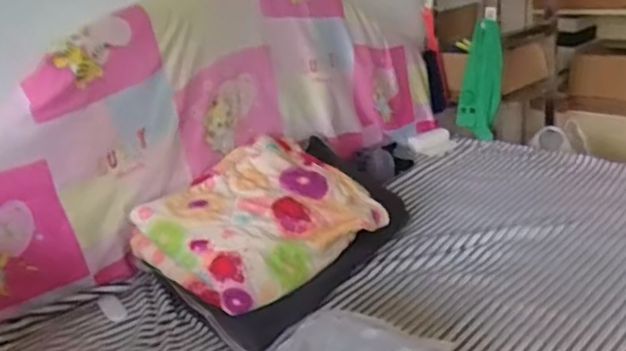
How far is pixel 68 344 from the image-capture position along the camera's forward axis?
109.7cm

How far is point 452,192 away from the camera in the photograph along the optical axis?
1556 mm

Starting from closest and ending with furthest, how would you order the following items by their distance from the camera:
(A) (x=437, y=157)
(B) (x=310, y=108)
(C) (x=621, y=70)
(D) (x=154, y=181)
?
(D) (x=154, y=181)
(B) (x=310, y=108)
(A) (x=437, y=157)
(C) (x=621, y=70)

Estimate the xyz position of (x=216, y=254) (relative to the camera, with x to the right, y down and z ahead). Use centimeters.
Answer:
(-18.5, 15.1, 112.6)

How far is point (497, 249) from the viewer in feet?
4.41

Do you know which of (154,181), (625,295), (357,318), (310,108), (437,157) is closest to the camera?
(357,318)

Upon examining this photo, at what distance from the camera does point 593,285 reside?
3.914ft

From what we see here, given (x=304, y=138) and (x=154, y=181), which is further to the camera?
(x=304, y=138)

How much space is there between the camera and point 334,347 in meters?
0.94

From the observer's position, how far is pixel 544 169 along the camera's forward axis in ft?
5.38

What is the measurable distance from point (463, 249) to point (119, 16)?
91.2cm

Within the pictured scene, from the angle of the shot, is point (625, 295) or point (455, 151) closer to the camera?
point (625, 295)

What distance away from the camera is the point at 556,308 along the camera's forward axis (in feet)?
3.77

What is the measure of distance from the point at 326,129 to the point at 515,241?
57.3 cm

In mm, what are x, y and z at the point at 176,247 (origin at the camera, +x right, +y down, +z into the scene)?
(-282, 149, 1221)

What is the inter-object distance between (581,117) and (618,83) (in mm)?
276

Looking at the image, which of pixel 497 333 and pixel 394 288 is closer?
pixel 497 333

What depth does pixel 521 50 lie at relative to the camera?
6.653 ft

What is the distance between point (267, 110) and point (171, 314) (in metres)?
0.56

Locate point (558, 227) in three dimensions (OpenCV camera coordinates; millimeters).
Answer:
(575, 123, 1382)

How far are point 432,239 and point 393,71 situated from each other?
1.991ft

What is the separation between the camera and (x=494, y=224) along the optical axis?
1.43 m

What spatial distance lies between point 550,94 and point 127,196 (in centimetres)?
152.3
